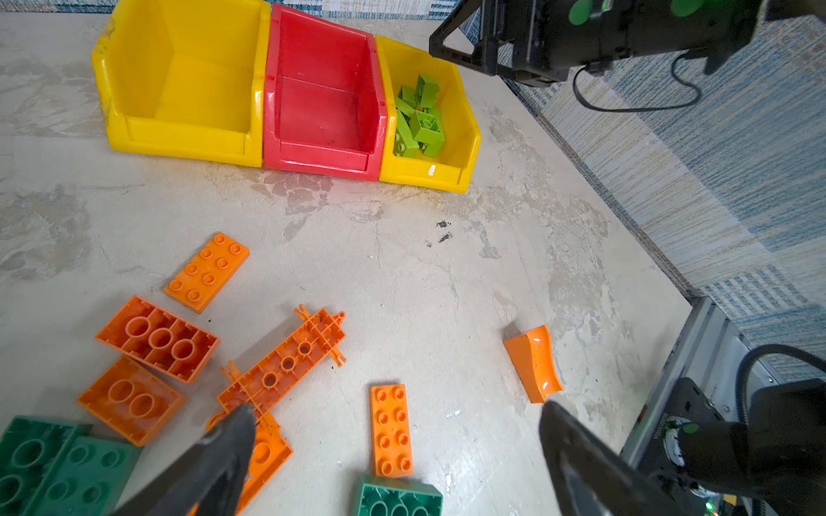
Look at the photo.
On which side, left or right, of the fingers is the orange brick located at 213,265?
left
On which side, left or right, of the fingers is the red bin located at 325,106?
left
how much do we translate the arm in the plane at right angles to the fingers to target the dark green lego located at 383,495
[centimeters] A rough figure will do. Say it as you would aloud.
one centimetre to the left, sixteen centimetres down
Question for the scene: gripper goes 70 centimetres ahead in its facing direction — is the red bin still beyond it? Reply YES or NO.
NO
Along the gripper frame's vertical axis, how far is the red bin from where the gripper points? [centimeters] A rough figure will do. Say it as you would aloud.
seven centimetres up
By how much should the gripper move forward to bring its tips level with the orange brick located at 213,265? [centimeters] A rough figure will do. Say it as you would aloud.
sixteen centimetres
